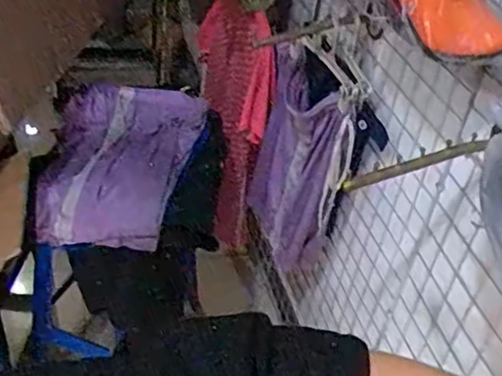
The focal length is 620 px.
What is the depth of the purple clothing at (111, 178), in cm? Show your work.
Edges: (37, 241), (205, 102)
Physical size ≈ 45.2 cm
Apparent size = √((205 − 37)² + (241 − 102)²) = 218 px
Distance from the camera = focal length × physical size / apparent size = 620 × 45.2 / 218 = 128.6 cm
